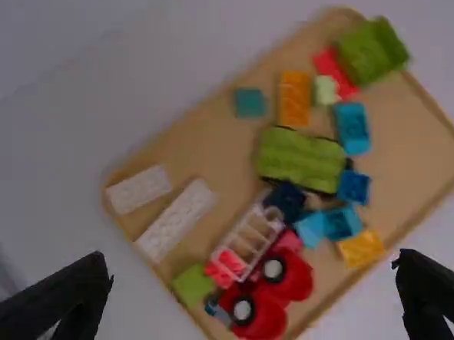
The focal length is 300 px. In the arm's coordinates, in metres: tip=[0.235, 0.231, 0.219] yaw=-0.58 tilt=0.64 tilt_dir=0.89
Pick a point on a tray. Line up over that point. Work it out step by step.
Tray: at (418, 147)
Where the gripper would land: (237, 229)
Offset right in the image ≈ 0.226 m
Offset up in the image ≈ 0.097 m
Image right, in the arm's axes = (cos(yaw), sin(yaw)) = (cos(-0.58), sin(-0.58)) = (0.836, -0.548)
Image up, in the arm's axes = (-sin(yaw), cos(yaw)) = (0.548, 0.836)
Move = offset right × image right + offset up × image up = 0.226 × (0.836, -0.548) + 0.097 × (0.548, 0.836) = (0.242, -0.043) m
Goal = tip + move = (0.235, 0.231) + (0.242, -0.043) = (0.477, 0.188) m
Distance to move = √(0.242² + (-0.043)²) = 0.246 m
Lined up already (within 0.02 m)? 0.246 ≥ 0.02, so no
